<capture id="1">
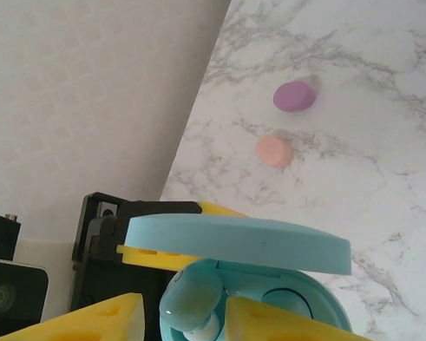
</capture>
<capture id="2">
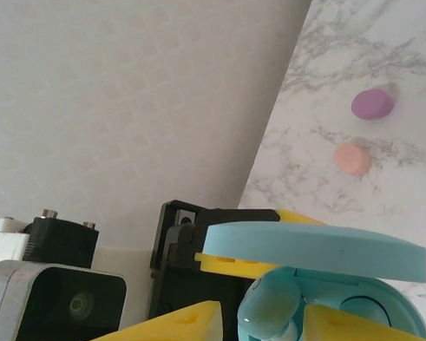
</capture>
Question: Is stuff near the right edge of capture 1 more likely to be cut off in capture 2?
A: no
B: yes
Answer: B

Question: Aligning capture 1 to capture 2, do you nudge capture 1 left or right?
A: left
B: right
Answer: B

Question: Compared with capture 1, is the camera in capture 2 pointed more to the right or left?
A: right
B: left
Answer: B

